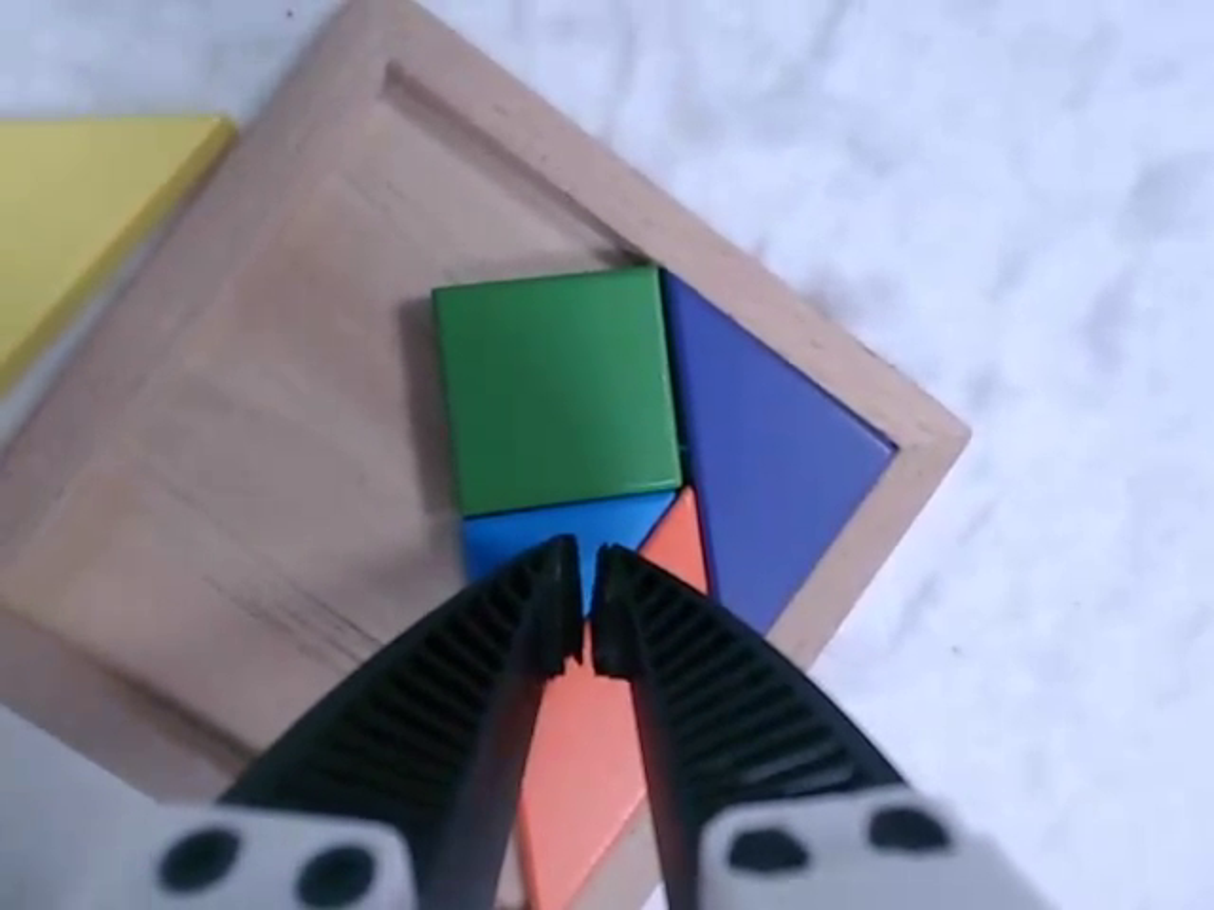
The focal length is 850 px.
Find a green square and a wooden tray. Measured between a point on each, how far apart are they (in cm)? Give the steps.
Green square: at (554, 361), depth ~ 13.2 cm
Wooden tray: at (230, 520), depth ~ 13.5 cm
Offset in the image plane ~ 5.7 cm
Depth offset = 13.5 - 13.2 = 0.3 cm
Straight-line distance = sqrt(offset in the image plane**2 + depth offset**2) = sqrt(5.7**2 + 0.3**2) = 5.7 cm
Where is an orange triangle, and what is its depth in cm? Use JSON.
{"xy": [583, 782], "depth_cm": 13.9}
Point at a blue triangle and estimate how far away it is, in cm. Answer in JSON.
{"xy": [496, 539], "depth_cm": 13.5}
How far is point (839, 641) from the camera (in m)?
0.149
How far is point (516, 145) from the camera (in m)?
0.135
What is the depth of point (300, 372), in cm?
13.6
